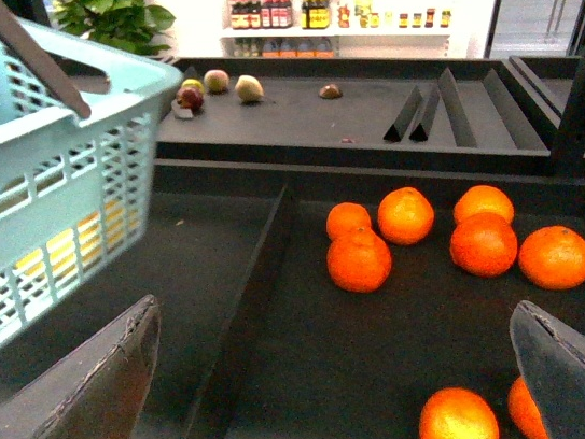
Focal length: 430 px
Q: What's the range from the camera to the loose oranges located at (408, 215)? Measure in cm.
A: About 70.2 cm from the camera.
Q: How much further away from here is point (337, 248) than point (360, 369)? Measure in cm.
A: The gap is 9.6 cm.
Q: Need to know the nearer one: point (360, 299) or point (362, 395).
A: Point (362, 395), it seems.
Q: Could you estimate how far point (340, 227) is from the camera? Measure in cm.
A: 72.2 cm.
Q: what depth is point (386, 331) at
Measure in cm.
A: 60.1 cm, roughly.
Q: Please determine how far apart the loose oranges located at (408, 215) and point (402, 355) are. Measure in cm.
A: They're about 23.5 cm apart.
